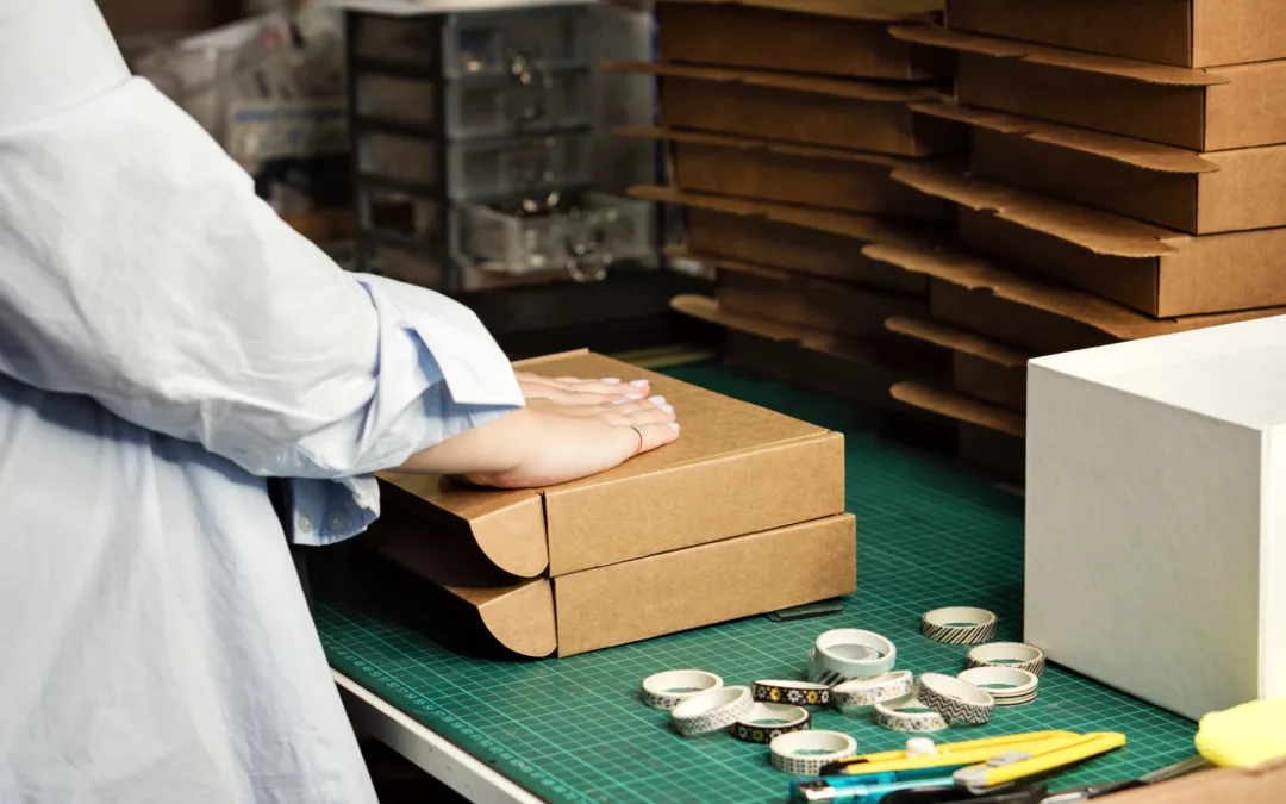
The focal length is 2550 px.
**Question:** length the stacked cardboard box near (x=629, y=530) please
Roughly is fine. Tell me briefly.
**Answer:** close to 26 cm

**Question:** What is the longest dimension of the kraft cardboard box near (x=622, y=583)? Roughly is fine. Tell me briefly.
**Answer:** Around 27 cm, longest side.

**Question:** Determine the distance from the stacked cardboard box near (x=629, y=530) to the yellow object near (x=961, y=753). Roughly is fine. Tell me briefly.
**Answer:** Around 26 cm, point to point.

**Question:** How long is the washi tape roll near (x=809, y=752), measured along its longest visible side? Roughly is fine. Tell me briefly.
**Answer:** Around 4 cm, longest side.

